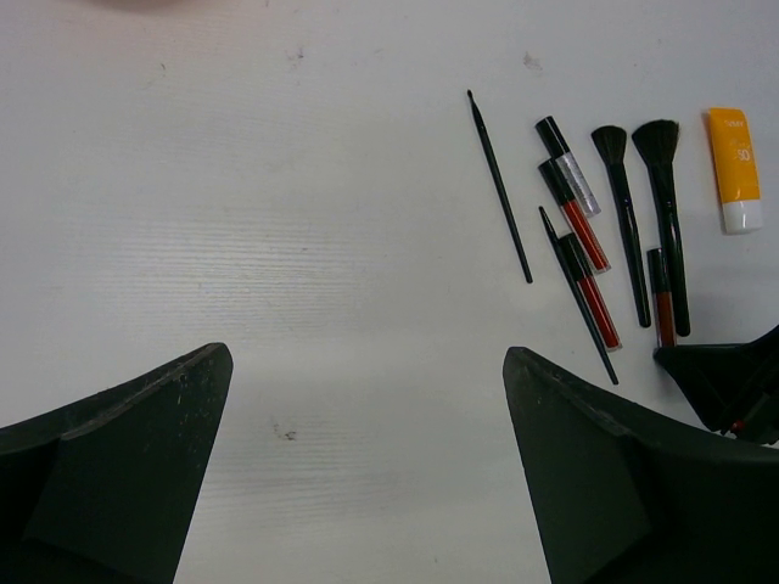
For a person standing where the camera is and facing the same way, which hand, right or left, is farther from the black cap at column 553, row 139? Format: JSON
Answer:
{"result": "left"}
A person facing the same way as the camera: which side of the orange-white tube at column 732, row 142 is the black cap at column 553, row 139 on for them, right or left? Format: JSON
Answer:
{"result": "left"}
If the photo were rotated 90 degrees clockwise, would the thin black pencil at column 475, row 108 appear below or above the orange-white tube at column 732, row 142? Format: JSON
Answer:
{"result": "above"}
